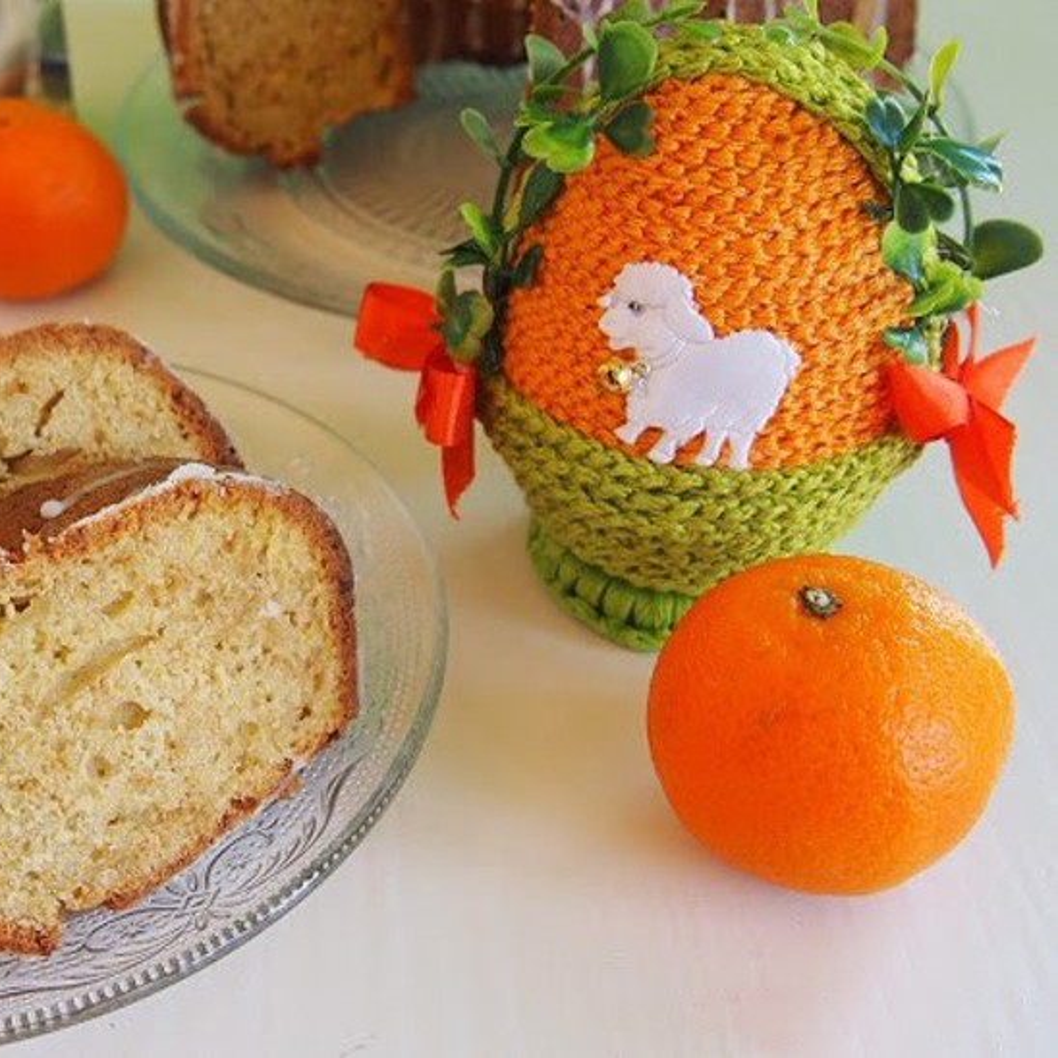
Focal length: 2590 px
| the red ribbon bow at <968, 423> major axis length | 0.045 metres |
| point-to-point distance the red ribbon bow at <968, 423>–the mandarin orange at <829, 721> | 0.073 metres |
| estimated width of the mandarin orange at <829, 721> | 0.064 metres |
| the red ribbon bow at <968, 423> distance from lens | 0.484 metres |
